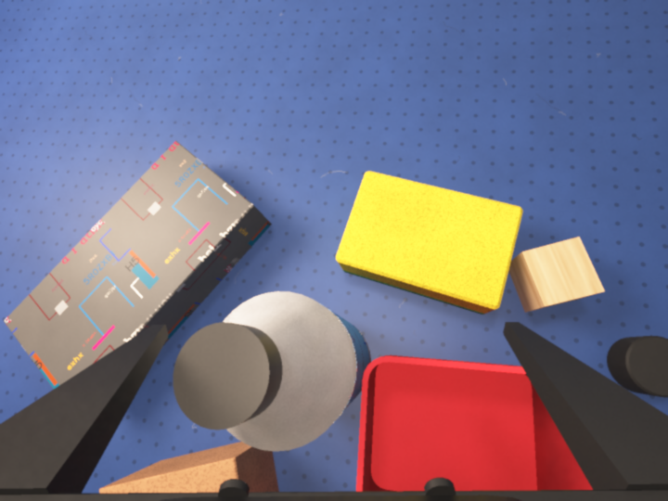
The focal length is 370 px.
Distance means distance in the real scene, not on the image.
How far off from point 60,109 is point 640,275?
543 millimetres

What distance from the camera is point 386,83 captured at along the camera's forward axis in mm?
332

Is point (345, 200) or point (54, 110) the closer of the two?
point (345, 200)

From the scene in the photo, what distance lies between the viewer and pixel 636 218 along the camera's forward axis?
0.879 feet

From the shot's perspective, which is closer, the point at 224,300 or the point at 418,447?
the point at 418,447

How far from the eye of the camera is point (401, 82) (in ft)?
1.08

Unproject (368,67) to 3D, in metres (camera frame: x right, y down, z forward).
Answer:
(0.032, -0.169, 0.339)

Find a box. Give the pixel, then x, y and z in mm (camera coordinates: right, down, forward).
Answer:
[138, 266], at (-145, 12, 274)

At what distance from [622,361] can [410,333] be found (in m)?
0.13

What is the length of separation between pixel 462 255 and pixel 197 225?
19.1 cm

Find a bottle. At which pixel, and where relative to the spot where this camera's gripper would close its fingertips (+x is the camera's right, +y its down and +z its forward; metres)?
(250, 371), offset (-0.025, 0.010, -0.013)

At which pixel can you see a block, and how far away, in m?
[554, 275], 0.232 m

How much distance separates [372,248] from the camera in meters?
0.26

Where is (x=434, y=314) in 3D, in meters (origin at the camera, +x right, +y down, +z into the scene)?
(0.074, 0.048, 0.273)

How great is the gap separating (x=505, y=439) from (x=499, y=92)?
0.880 feet

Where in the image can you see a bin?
(458, 429)

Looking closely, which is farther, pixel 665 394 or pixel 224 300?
pixel 224 300

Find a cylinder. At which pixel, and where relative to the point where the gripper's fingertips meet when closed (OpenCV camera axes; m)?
(640, 365), offset (0.185, 0.044, 0.104)

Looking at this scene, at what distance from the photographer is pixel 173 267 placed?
26.9 centimetres

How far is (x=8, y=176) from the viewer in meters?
0.37

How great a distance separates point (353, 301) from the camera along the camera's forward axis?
28.5 centimetres

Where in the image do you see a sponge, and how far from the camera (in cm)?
(430, 241), 25.0 cm

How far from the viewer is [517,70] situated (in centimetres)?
31.5
